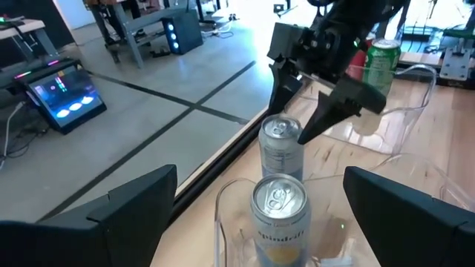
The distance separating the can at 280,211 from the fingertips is 5 inches.
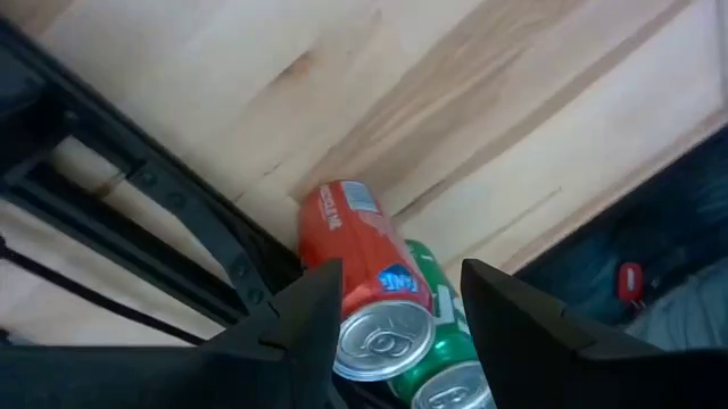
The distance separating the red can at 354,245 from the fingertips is 3 inches.
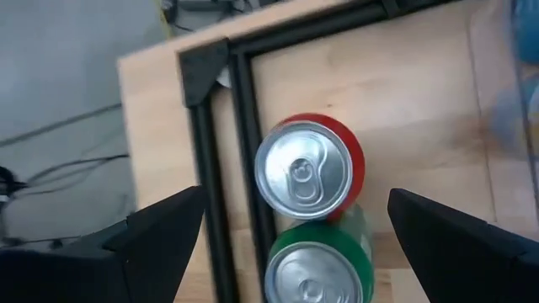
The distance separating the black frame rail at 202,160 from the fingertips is 8 inches.
